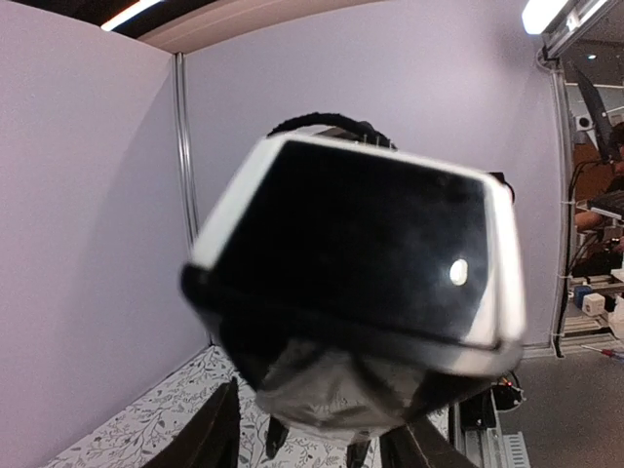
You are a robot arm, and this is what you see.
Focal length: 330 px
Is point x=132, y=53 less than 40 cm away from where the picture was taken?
No.

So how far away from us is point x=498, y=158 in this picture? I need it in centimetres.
68.0 cm.

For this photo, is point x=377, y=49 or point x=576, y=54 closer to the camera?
Point x=576, y=54.

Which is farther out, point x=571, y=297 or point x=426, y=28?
Point x=571, y=297.

